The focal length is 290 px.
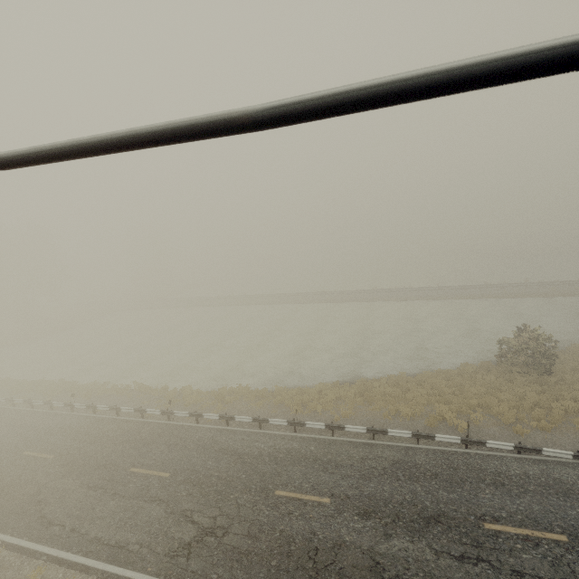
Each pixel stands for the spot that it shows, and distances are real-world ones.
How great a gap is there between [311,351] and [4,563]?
21349mm

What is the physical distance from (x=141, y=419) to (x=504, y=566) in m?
18.4

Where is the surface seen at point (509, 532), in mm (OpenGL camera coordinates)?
(7116, -7847, -9352)

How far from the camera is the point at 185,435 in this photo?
52.6ft

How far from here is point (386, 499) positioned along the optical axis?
10930mm

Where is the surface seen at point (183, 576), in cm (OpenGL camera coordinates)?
(-339, -917, -924)

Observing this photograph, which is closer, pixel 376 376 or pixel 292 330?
pixel 376 376

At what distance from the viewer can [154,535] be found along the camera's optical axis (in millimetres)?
10648

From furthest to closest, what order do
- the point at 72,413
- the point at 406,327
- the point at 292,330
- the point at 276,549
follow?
the point at 292,330, the point at 406,327, the point at 72,413, the point at 276,549

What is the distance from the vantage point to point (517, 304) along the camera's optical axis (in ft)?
110

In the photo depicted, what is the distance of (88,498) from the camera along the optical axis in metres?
12.6

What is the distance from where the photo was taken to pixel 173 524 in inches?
432

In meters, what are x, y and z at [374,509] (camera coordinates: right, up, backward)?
(3.10, -8.06, -10.59)

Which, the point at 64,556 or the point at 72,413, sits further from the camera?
the point at 72,413

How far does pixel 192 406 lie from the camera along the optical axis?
758 inches

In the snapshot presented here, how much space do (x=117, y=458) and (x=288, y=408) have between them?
9.34 m

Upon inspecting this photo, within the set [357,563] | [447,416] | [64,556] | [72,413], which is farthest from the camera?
[72,413]

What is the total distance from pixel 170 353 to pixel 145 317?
21256 millimetres

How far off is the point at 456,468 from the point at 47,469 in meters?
19.3

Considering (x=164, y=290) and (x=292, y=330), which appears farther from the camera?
(x=164, y=290)
